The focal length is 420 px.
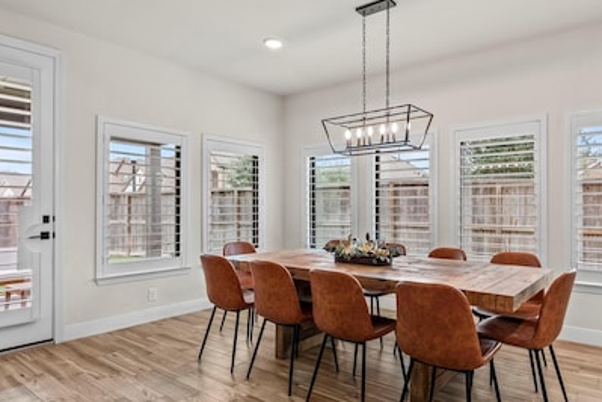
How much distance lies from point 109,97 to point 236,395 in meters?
3.17

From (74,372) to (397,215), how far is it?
3272 mm

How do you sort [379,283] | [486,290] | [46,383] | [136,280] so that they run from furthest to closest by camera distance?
[136,280]
[46,383]
[379,283]
[486,290]

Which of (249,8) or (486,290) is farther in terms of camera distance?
(249,8)

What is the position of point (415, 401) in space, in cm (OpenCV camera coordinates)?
(72, 124, 249)

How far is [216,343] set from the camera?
12.6ft

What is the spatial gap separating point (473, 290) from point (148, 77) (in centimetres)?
404

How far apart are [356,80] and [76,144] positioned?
10.0 feet

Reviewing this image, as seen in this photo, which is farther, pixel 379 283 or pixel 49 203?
pixel 49 203

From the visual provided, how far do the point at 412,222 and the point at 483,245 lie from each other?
84 cm

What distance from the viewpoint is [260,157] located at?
228 inches

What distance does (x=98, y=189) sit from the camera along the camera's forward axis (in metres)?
4.37

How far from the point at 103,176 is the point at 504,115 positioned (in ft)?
12.9

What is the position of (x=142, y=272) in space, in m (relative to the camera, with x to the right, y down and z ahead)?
(-1.59, 0.75, 4.65)

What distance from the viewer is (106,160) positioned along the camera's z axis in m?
4.42

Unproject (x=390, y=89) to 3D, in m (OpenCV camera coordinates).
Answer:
(1.08, -1.31, 4.87)

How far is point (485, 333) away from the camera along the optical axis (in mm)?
2312

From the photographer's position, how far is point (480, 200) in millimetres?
4045

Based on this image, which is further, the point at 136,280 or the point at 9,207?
the point at 136,280

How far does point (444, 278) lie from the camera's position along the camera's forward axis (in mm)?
2433

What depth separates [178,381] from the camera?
3.05 metres

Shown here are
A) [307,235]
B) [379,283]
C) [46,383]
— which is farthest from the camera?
[307,235]

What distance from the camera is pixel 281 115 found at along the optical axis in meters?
6.09
